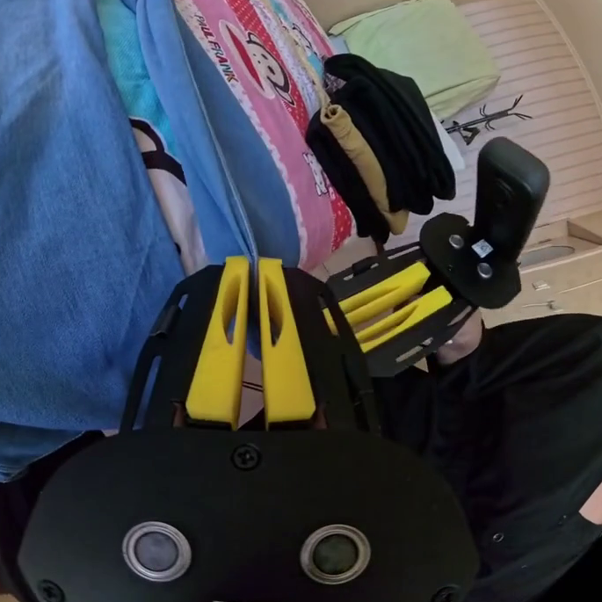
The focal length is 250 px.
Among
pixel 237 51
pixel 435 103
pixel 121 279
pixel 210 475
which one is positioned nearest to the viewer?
pixel 210 475

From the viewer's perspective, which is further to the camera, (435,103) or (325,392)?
(435,103)

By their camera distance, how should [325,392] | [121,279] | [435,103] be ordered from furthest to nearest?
[435,103]
[121,279]
[325,392]

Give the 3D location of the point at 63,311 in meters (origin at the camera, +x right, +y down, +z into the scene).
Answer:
(-0.148, 0.013, 0.110)

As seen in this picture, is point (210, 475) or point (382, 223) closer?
point (210, 475)

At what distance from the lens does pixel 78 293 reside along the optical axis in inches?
4.69

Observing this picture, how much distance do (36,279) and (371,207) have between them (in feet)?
2.07

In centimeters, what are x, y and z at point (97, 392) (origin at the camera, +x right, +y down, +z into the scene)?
(-13.2, 6.8, 12.5)

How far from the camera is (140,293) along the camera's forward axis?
158 mm

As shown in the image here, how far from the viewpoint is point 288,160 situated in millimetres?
358

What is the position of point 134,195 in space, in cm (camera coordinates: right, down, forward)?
(-12.9, -8.0, 15.1)

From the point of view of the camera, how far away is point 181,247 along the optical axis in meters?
0.20

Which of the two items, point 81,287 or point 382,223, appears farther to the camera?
point 382,223

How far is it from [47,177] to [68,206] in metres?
0.03

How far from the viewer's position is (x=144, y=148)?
0.550ft

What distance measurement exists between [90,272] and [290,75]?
0.65 meters

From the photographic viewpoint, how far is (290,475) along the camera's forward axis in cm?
4.9

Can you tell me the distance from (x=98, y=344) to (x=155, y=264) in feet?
0.24

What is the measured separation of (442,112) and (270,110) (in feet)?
7.55

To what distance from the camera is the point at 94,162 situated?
0.12 m

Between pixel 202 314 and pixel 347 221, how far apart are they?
50.2cm

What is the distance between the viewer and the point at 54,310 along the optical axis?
0.344 feet

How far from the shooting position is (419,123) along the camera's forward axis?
1.365 feet
